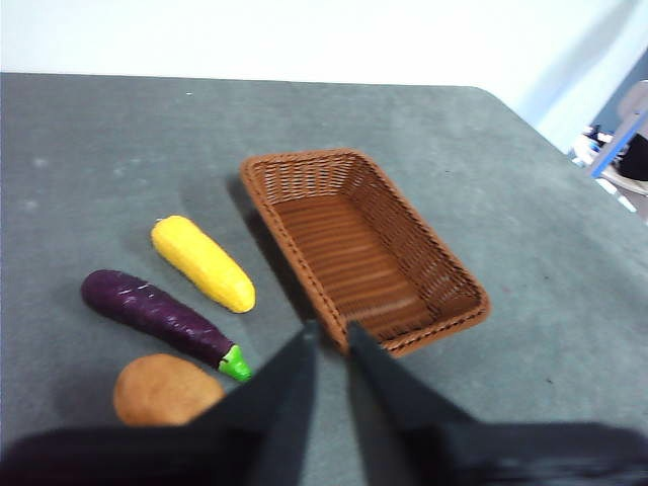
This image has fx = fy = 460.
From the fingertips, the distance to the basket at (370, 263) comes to 0.441 meters.
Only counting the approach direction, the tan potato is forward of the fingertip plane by 0.160 meters.
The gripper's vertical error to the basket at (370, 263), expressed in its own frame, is 0.152 meters down.
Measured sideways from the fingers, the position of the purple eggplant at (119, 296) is 0.182 meters to the left.
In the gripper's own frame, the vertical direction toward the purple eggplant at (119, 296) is down.
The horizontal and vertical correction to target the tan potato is 0.123 meters to the left and 0.143 meters down.
